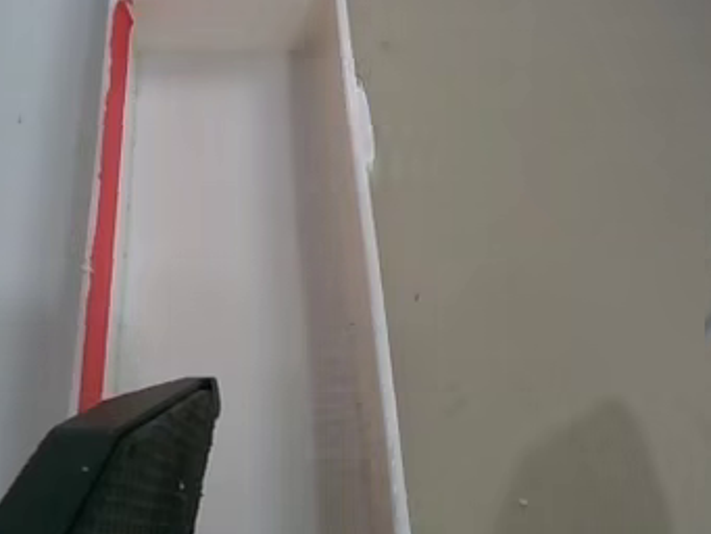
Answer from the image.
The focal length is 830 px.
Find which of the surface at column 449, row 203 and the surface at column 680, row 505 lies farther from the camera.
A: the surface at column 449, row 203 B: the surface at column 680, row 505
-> A
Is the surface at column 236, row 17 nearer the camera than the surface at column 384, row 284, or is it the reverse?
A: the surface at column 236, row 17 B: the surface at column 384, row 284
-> B
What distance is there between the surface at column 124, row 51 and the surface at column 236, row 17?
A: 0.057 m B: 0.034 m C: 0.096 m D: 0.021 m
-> D
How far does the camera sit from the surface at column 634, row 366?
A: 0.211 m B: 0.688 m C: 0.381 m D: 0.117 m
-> D
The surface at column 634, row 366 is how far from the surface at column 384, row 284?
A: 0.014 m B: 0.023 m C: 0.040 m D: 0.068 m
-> C
